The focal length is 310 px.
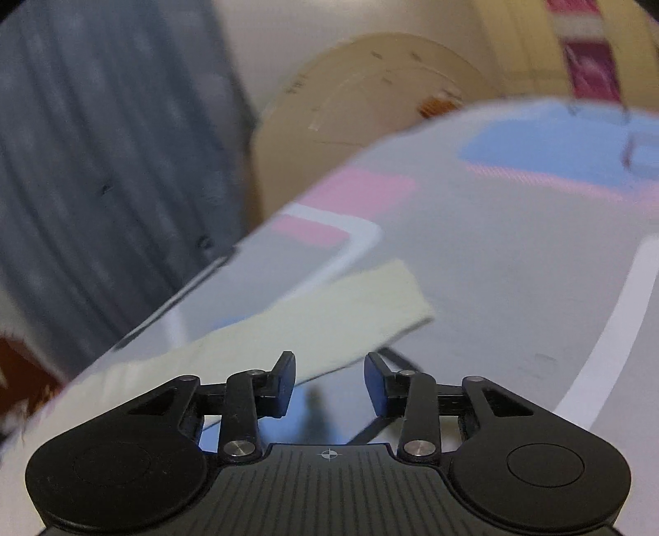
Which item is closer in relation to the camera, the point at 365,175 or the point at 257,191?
the point at 365,175

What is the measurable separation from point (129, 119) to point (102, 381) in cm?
95.2

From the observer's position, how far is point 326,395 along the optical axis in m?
0.164

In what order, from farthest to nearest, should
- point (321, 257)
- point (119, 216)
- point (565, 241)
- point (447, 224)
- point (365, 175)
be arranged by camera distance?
point (119, 216) > point (365, 175) > point (321, 257) > point (447, 224) > point (565, 241)

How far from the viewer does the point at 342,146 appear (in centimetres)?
123.0

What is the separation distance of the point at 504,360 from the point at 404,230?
149 mm

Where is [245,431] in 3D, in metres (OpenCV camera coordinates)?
(-0.019, 0.033, 0.063)

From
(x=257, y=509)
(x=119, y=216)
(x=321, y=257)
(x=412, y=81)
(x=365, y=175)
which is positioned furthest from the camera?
(x=412, y=81)

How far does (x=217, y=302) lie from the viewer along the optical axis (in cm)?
30.7

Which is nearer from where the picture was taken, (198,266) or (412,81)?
(198,266)

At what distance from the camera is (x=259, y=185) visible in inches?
44.24

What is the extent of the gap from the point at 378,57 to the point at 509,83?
1.147 meters

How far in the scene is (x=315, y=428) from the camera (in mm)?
150

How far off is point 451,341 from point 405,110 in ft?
4.821

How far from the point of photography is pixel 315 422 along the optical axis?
6.00 inches

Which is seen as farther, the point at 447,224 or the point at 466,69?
the point at 466,69

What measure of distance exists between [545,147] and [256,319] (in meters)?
0.337

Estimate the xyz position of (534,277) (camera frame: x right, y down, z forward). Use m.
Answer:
(0.124, -0.005, 0.155)

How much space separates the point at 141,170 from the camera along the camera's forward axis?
0.871 m

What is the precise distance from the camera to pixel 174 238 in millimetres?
1000

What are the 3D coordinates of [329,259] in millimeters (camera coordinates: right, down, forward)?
(0, -23, 271)

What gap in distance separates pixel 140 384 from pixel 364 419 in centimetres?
24.1

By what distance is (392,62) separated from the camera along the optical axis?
1164 mm
